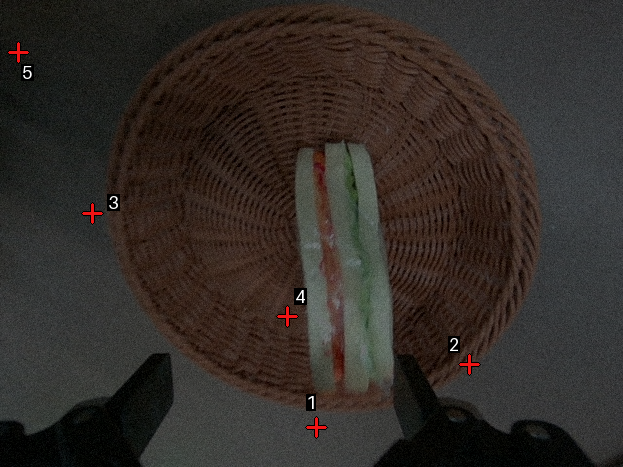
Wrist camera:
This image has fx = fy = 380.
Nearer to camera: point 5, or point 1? Between point 5 and point 1, the lens is nearest to point 5.
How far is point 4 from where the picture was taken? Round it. The photo places point 4 at a depth of 33 centimetres.
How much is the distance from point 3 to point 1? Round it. The straight-line distance between point 3 and point 1 is 31 centimetres.
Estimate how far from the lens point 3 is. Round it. Measured from the camera, point 3 is 34 centimetres away.
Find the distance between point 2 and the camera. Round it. Measured from the camera, point 2 is 27 centimetres away.
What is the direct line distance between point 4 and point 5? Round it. Going straight from point 4 to point 5 covers 30 centimetres.
